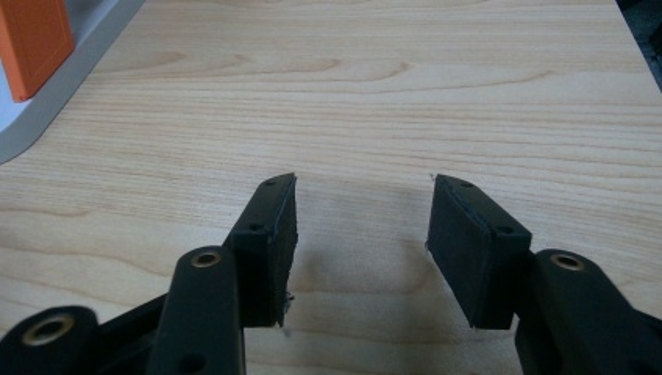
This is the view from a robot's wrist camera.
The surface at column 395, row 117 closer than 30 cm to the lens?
Yes

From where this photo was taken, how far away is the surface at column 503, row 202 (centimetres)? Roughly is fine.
About 12 cm

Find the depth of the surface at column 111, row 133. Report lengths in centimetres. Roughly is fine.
About 15 cm

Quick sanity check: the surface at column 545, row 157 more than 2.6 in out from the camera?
Yes

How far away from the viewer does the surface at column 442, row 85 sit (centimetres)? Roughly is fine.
About 15 cm

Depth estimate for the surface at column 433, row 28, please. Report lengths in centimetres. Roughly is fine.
About 18 cm

